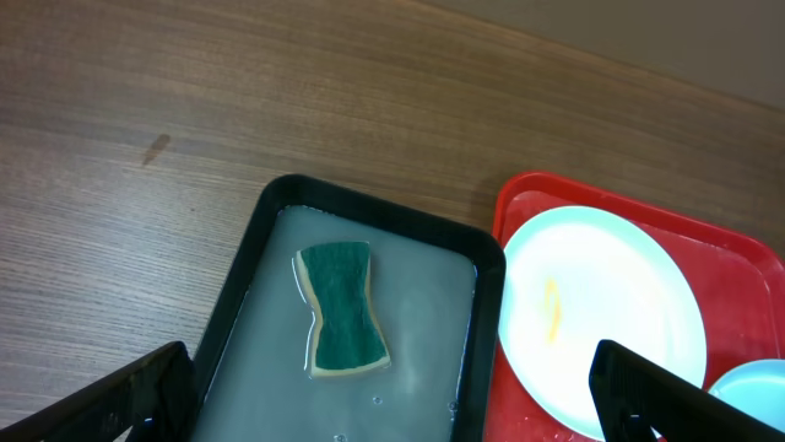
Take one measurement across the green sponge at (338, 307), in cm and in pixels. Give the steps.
Real size ≈ 9.2 cm
Opposite edges: (327, 243), (351, 373)
Apparent size = √((351 − 327)² + (373 − 243)²) = 132 px
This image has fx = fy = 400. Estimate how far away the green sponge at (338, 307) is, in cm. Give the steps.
Depth = focal length × real size / apparent size = 400 × 9.2 / 132 = 27.9 cm
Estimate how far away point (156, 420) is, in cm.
8.3
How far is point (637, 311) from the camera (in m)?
0.34
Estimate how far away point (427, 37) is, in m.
0.43
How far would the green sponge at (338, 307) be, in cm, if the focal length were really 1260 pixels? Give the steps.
Depth = focal length × real size / apparent size = 1260 × 9.2 / 132 = 87.8 cm
